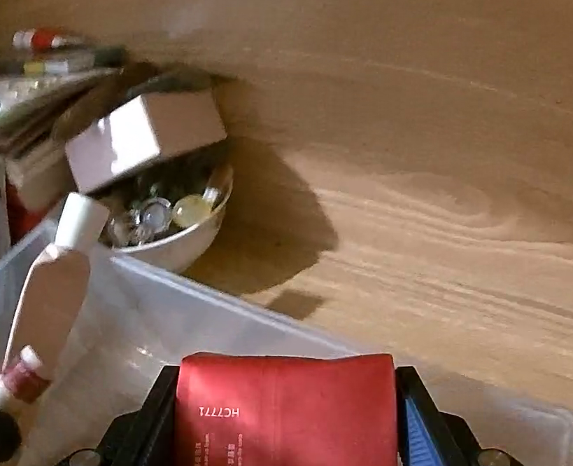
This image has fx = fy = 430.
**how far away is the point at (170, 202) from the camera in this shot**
24.4 centimetres.

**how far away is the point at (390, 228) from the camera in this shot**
27.0 centimetres.

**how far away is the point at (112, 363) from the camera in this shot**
22.8 centimetres.

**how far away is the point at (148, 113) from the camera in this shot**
21.1 centimetres.

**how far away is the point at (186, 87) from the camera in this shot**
24.0 centimetres.

